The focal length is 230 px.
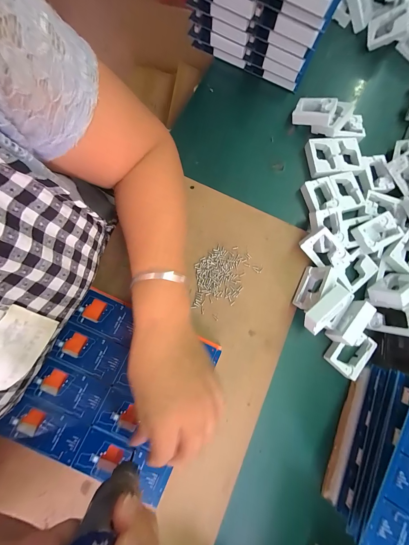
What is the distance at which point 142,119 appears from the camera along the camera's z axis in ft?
0.718

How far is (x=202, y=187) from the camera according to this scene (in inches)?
12.97

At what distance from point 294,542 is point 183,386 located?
0.259 m

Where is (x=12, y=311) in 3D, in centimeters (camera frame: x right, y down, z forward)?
(-13.8, 2.7, 17.8)

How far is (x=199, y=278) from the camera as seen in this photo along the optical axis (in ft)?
1.007

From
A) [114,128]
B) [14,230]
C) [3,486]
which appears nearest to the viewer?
[14,230]

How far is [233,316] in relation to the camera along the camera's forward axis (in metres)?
0.303

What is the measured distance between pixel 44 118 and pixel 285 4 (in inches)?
13.16

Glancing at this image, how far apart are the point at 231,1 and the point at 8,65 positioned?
0.342 metres

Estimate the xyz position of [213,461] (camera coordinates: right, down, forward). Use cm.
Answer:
(1.2, 22.0, 28.5)

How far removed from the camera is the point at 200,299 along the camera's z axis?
304 mm

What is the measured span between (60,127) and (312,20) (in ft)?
1.102

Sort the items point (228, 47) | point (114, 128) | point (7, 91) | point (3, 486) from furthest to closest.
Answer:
1. point (228, 47)
2. point (3, 486)
3. point (114, 128)
4. point (7, 91)

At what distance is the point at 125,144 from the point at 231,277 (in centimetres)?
19.5

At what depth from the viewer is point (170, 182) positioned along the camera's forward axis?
0.256 m

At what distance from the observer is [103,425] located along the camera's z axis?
264mm

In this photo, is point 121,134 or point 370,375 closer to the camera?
point 121,134

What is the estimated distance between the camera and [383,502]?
21.2cm

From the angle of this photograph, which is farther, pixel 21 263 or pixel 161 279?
pixel 161 279

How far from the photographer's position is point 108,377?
27.0cm

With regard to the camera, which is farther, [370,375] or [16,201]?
[370,375]

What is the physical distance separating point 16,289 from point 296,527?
1.280 ft

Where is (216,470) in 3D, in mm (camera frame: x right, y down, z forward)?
(17, 228, 283)
